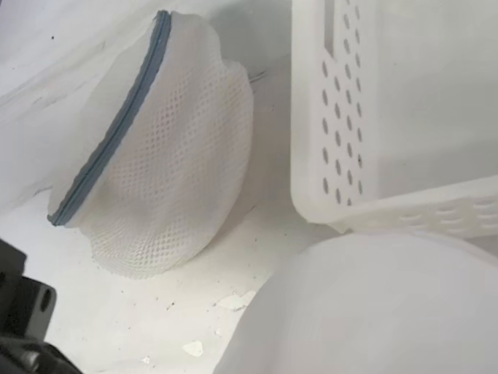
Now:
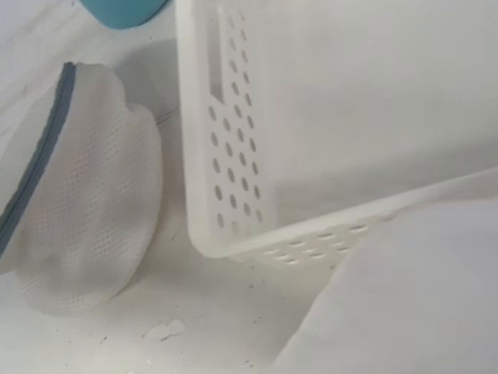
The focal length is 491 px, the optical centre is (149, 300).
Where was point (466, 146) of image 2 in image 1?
out of view
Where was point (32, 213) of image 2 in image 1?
[116, 165]
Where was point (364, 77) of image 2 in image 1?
[492, 42]
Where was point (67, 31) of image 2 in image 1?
out of view
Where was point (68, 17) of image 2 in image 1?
out of view
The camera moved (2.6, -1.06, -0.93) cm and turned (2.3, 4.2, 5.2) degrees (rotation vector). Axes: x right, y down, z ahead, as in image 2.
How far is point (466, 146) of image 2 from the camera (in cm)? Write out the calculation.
Same point in image 1: out of view, so can't triangulate
Depth by eye ≈ 25.4 cm
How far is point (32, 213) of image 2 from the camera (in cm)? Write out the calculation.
Same point in image 1: (116, 165)
Lens distortion: small, but non-square pixels can throw off triangulation
Depth by eye ≈ 31.7 cm
